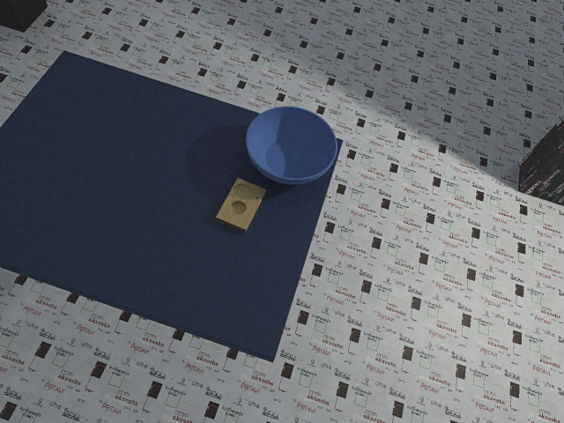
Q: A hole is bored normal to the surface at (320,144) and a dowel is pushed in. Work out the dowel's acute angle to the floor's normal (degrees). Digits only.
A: 45
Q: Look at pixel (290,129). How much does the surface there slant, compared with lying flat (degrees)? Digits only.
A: 42
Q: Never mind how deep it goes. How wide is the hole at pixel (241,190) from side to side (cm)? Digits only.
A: 4
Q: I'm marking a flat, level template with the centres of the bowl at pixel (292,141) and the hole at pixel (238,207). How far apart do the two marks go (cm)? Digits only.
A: 19
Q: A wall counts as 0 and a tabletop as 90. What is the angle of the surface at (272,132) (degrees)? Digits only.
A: 50
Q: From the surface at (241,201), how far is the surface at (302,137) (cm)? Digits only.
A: 24
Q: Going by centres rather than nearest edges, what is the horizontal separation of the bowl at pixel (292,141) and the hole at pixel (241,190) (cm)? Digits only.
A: 15
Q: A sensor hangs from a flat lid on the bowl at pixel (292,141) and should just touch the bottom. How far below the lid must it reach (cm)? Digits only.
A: 7
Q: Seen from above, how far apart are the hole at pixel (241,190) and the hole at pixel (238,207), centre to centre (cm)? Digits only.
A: 5
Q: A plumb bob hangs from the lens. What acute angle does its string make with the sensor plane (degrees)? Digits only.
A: 59
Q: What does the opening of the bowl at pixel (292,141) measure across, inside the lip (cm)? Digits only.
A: 20
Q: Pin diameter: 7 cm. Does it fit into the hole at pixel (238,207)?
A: No.
